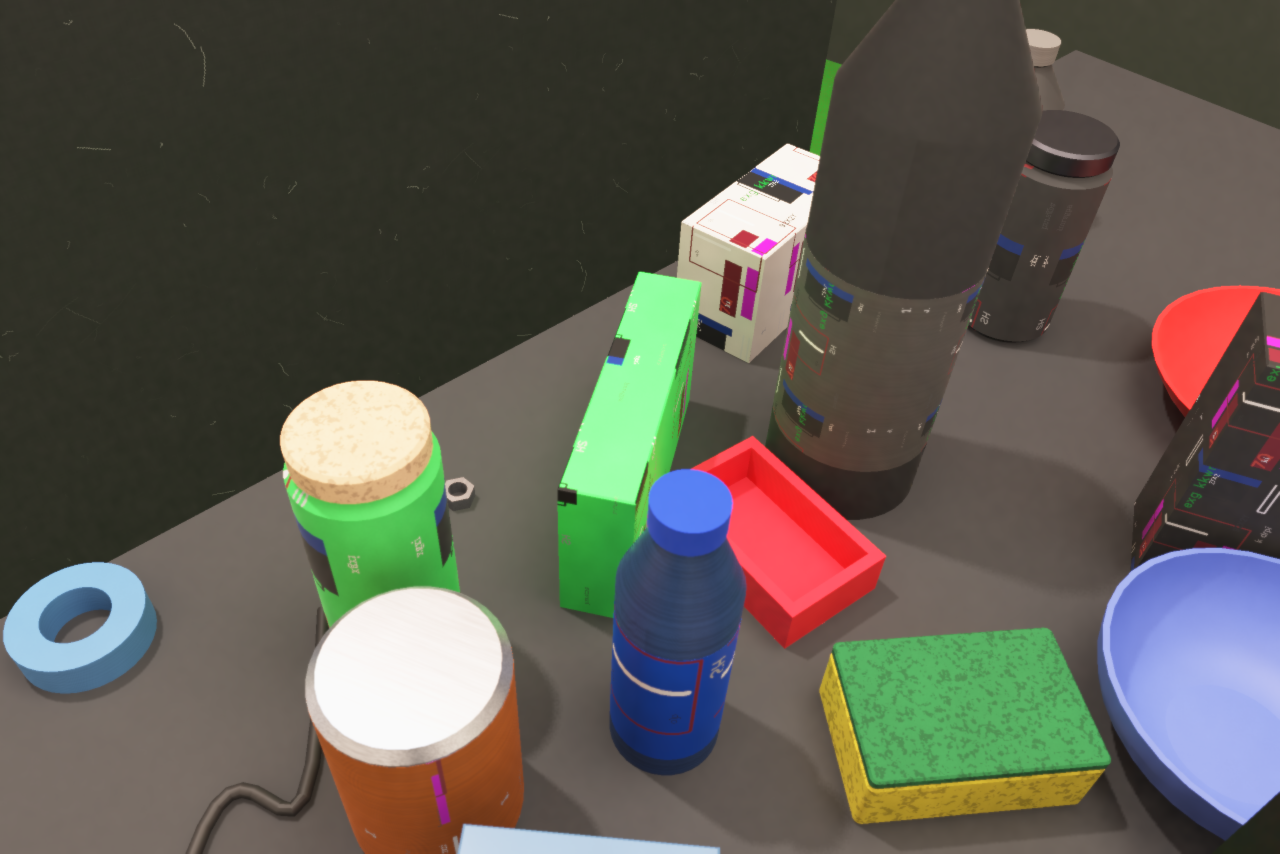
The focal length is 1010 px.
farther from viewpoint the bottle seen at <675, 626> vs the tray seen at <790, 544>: the tray
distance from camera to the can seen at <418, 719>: 347 mm
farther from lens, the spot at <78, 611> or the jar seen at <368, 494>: the spot at <78, 611>
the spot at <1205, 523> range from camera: 500 mm
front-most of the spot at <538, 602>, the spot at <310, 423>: the spot at <310, 423>
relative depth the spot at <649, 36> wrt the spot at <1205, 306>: 359 mm
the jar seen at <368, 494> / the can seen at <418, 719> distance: 85 mm
